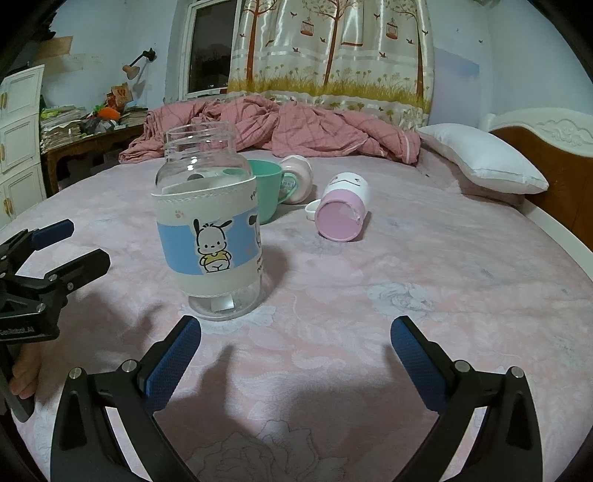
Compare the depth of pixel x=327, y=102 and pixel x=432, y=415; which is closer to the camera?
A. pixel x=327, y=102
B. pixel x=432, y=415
B. pixel x=432, y=415
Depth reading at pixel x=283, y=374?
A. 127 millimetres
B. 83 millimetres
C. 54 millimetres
A. 127 millimetres
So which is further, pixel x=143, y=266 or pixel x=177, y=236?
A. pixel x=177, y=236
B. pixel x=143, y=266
B. pixel x=143, y=266
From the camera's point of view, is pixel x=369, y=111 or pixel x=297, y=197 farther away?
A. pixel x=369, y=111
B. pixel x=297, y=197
A. pixel x=369, y=111
